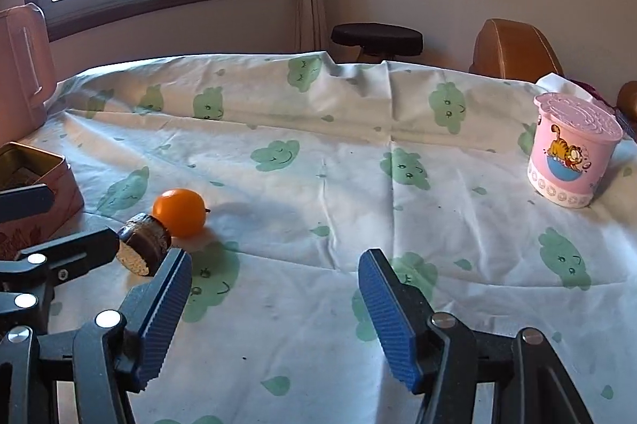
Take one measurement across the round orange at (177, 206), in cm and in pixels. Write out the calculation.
Physical size ≈ 3.8 cm
Edge pixels: (163, 193), (201, 230)
Size in pixels = sqrt((201 - 163)^2 + (230 - 193)^2) = 53 px
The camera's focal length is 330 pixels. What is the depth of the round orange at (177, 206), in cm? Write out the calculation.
Depth = focal length * physical size / size in pixels = 330 * 3.8 / 53 = 23.7 cm
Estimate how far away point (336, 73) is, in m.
0.37
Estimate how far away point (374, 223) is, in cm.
22.3
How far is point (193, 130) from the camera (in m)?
0.37
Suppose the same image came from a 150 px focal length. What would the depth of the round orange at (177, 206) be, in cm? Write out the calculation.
Depth = focal length * physical size / size in pixels = 150 * 3.8 / 53 = 10.8 cm
